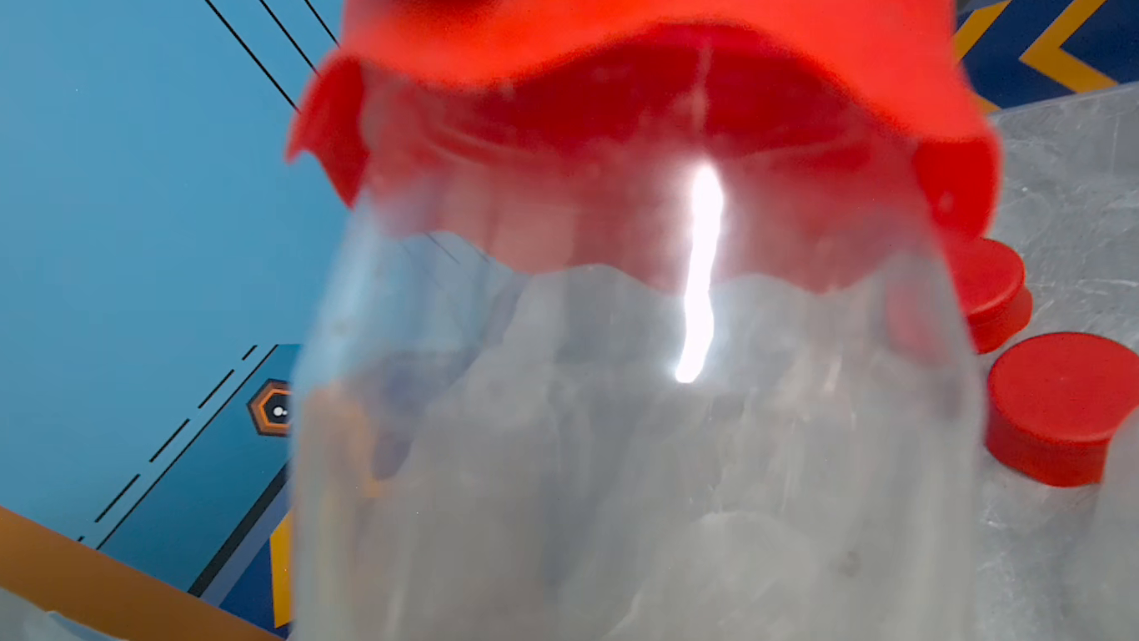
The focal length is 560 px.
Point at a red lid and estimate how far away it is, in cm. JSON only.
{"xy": [1069, 381], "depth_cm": 26.9}
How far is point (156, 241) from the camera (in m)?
0.396
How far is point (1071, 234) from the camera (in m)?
0.355
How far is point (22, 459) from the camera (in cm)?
34.3
